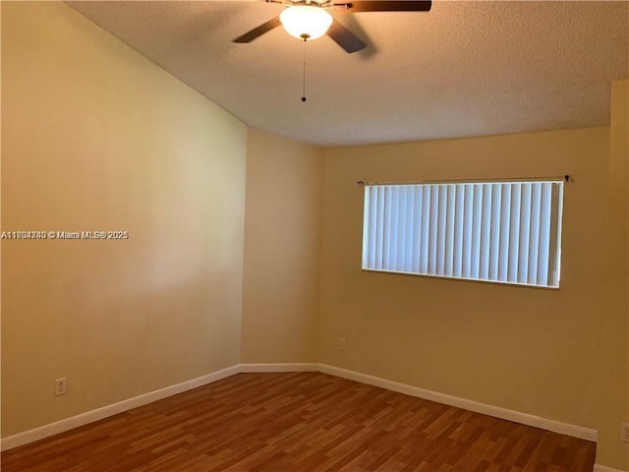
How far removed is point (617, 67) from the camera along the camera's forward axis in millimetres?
2504

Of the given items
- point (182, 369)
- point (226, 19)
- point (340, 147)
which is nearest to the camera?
point (226, 19)

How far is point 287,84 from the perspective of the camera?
10.9 feet

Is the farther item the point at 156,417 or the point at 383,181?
the point at 383,181

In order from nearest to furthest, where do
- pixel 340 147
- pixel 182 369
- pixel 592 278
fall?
pixel 592 278
pixel 182 369
pixel 340 147

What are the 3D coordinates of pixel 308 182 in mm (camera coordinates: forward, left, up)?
(4715, 68, 572)

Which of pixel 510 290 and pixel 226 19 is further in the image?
pixel 510 290

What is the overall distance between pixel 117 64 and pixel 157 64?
0.35 meters

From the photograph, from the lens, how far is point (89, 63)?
3.12m

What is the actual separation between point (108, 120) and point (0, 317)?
1.51 metres

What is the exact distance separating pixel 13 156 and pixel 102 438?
1.93 meters

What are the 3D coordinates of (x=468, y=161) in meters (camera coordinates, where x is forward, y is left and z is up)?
(3.84, -1.34, 0.65)

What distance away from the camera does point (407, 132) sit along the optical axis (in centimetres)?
389

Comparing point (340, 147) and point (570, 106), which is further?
point (340, 147)

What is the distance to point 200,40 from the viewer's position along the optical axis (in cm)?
300

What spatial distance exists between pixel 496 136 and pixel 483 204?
57 cm

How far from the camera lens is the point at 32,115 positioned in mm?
2814

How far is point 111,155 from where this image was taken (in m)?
3.28

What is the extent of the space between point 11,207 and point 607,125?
4.09 metres

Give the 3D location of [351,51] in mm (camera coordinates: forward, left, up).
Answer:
(2266, -189, 945)

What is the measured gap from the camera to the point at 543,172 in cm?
347

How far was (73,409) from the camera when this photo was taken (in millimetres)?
3113

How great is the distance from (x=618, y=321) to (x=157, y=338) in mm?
3337
